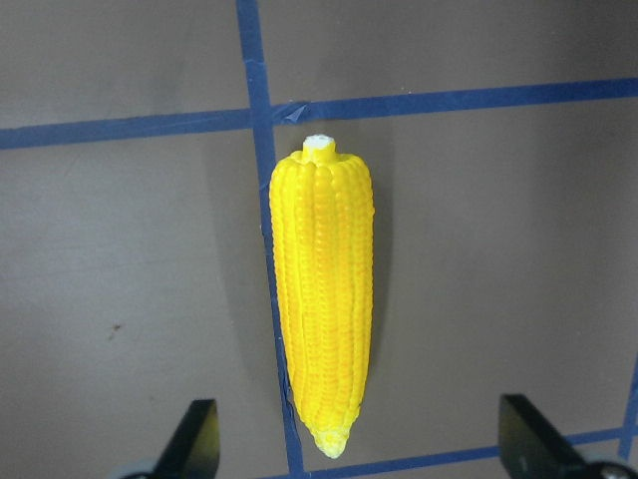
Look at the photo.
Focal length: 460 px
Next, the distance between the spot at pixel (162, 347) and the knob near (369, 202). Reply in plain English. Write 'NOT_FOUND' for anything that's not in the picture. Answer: NOT_FOUND
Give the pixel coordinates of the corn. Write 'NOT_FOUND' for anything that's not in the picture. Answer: (321, 300)
